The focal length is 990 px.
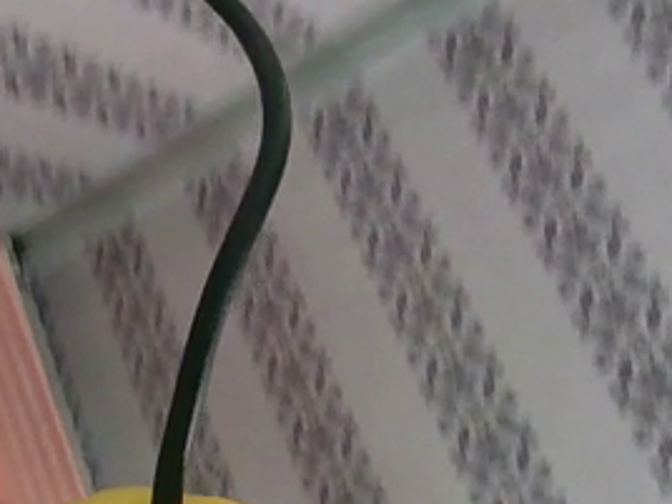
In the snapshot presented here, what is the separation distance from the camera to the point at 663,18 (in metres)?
0.800

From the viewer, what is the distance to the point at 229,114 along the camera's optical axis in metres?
0.920

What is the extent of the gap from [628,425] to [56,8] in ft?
1.709

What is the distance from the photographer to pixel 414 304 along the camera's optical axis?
861mm

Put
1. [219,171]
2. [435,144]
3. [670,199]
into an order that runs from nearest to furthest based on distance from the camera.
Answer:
[670,199] < [435,144] < [219,171]

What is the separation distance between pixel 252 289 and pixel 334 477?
181mm

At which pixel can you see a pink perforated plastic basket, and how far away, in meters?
(1, 329), 0.779 meters

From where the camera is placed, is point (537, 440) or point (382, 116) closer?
point (537, 440)

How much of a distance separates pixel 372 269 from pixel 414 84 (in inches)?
6.49

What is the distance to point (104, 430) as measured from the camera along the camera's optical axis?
0.970 metres

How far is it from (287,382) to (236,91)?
0.884 feet

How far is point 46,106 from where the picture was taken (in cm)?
78.8

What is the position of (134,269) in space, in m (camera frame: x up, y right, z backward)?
(-0.018, -0.201, -0.973)

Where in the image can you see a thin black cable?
(279,111)

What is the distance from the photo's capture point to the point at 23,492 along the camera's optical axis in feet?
2.510

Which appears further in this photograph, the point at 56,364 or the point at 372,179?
the point at 56,364

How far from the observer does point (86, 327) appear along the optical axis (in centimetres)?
98.9

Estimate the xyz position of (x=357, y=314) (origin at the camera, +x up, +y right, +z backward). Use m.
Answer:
(-0.054, 0.016, -0.880)

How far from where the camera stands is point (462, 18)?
861 millimetres
